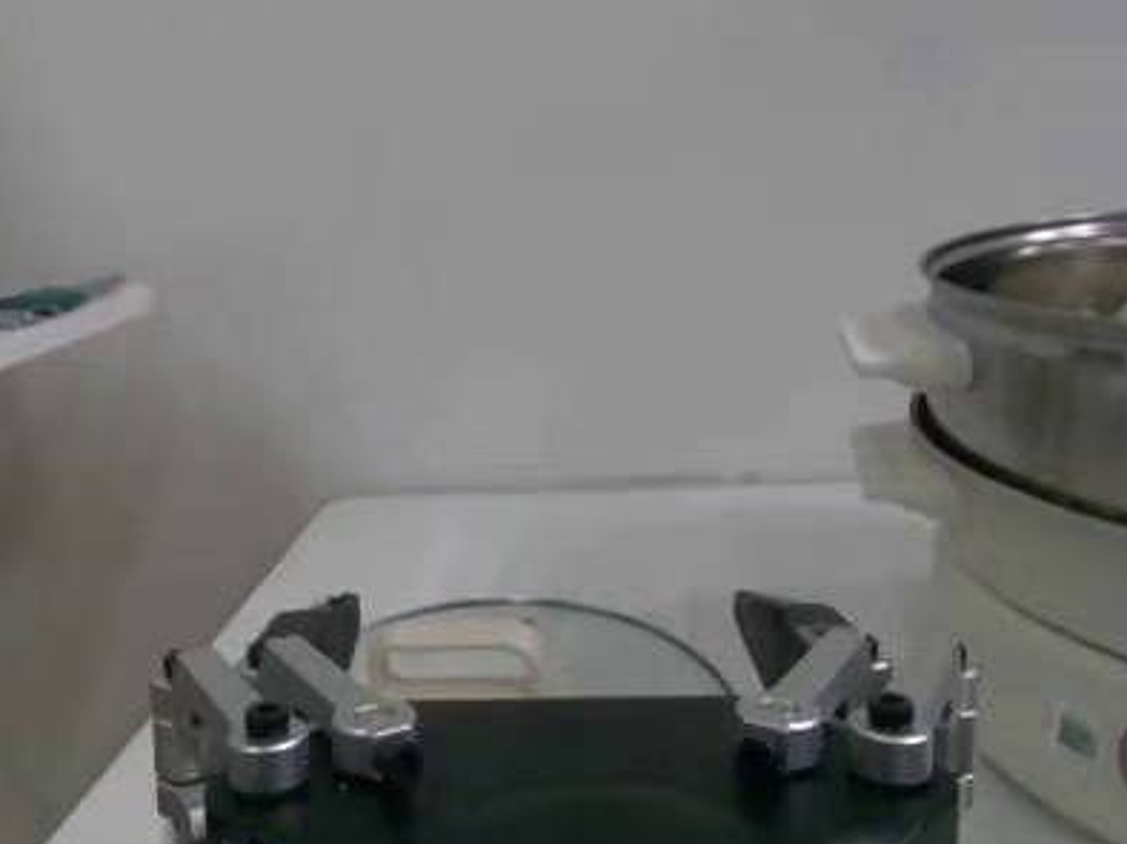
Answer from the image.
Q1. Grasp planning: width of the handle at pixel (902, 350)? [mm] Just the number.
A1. 47

